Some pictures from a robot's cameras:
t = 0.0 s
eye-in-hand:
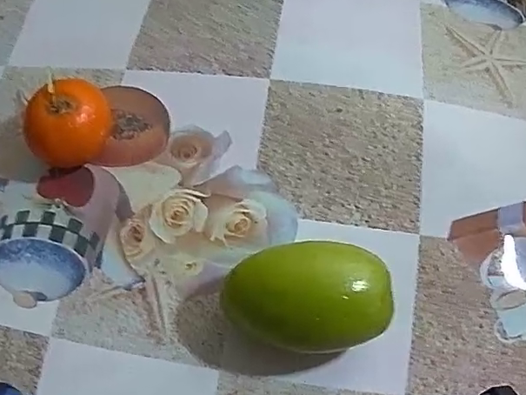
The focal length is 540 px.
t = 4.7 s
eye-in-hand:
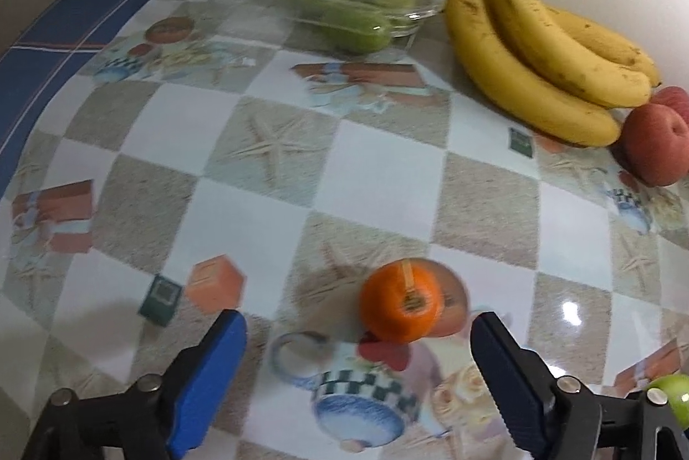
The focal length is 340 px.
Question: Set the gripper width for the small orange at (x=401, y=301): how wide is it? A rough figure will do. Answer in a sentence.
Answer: I'd put it at 4 cm.

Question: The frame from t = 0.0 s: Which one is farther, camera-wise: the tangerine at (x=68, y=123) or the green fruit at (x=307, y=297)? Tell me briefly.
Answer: The tangerine.

